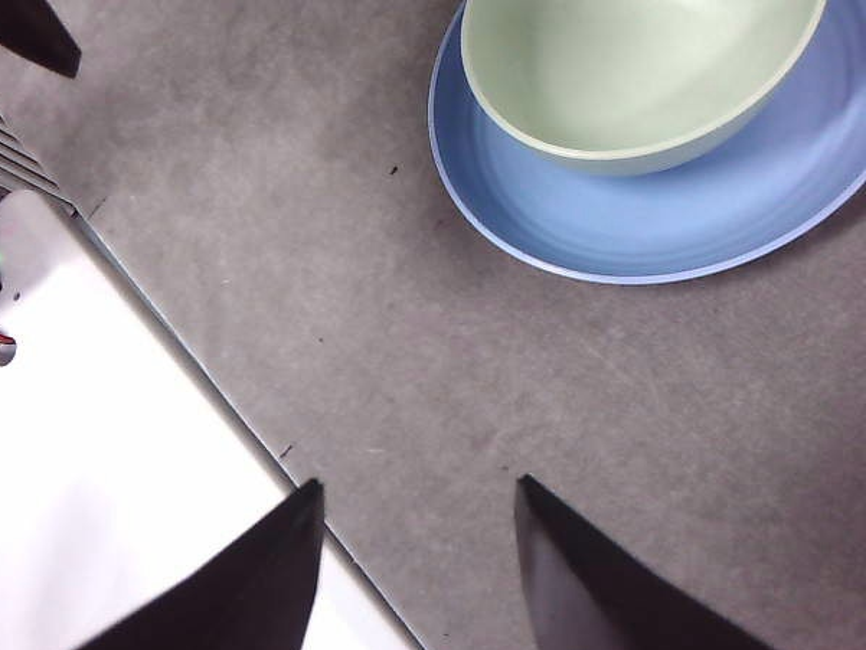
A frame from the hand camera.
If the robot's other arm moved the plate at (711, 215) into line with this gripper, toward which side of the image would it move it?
left
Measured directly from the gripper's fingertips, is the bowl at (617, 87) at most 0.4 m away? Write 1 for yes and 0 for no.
1
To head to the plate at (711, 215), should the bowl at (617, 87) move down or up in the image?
down
